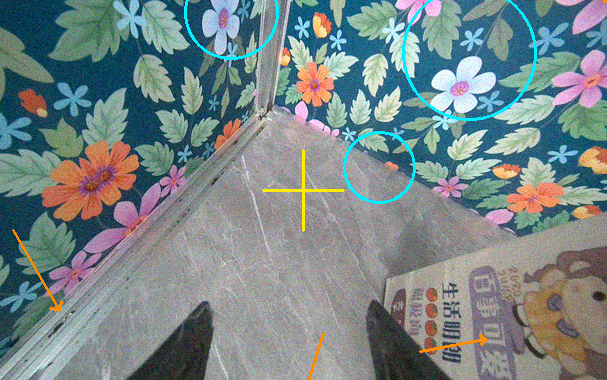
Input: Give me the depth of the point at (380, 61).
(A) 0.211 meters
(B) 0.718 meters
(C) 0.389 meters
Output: (C)
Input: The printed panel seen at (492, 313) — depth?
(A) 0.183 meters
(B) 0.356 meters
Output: (A)
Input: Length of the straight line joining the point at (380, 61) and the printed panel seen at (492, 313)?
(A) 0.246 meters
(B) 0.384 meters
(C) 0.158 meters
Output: (B)
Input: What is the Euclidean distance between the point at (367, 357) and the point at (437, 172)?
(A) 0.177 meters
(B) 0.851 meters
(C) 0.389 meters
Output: (C)
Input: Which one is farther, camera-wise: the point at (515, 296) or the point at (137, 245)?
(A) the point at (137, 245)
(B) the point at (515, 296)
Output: (A)
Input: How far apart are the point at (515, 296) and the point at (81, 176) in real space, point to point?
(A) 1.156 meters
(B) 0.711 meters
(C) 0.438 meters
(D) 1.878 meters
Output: (C)
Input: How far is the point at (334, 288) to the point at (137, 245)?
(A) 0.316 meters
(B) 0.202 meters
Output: (A)
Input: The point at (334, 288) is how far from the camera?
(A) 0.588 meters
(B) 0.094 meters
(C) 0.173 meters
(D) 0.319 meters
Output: (D)
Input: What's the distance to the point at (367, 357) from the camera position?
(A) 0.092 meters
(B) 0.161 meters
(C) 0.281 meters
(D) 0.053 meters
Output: (C)
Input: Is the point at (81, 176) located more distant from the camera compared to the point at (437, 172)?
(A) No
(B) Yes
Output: (A)
